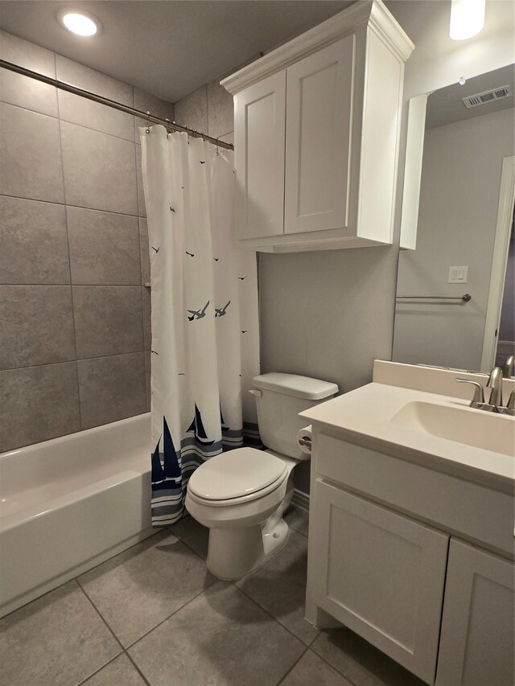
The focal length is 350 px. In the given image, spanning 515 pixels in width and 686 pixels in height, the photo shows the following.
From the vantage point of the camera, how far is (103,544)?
61.1 inches

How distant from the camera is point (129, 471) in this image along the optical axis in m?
1.69

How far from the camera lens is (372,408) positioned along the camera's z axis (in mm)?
1202

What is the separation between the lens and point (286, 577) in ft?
4.96

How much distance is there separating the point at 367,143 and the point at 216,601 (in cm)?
185

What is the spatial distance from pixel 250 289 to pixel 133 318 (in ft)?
2.86

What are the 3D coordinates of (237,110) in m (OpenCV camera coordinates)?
(-0.09, -1.06, 1.59)

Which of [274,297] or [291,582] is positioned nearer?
[291,582]

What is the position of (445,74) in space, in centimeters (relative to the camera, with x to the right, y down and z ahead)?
(70, -100, 130)

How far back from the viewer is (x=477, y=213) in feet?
4.11

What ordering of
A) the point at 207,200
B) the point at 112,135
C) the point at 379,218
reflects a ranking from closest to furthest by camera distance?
the point at 379,218, the point at 207,200, the point at 112,135

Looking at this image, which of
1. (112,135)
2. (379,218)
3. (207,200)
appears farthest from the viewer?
(112,135)

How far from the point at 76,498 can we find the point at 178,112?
240 cm

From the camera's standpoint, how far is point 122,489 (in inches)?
63.1

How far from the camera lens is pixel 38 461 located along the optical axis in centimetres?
191

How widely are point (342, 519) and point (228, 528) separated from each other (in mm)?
528

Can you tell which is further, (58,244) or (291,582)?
(58,244)

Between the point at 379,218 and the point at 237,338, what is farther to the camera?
the point at 237,338

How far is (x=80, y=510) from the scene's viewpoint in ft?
4.81

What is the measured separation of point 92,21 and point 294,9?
0.92 metres

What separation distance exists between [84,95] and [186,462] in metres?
1.72

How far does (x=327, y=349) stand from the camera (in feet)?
5.79

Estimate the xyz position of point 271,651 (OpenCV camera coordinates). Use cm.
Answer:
(5, 106, 120)
